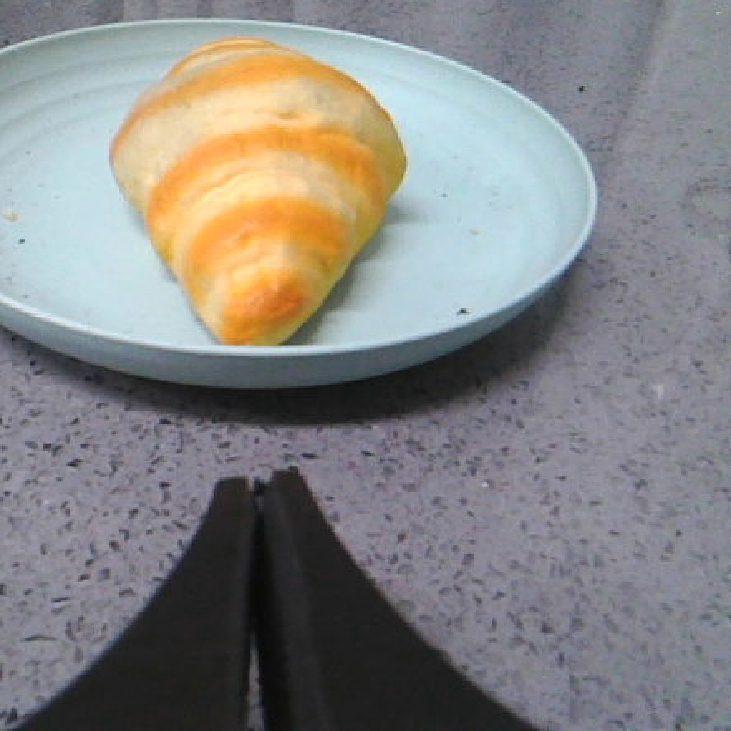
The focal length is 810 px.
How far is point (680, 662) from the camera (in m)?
0.148
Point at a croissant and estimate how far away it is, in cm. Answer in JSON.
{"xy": [261, 184], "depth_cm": 20.2}
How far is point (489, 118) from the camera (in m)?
0.285
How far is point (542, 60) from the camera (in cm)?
38.8
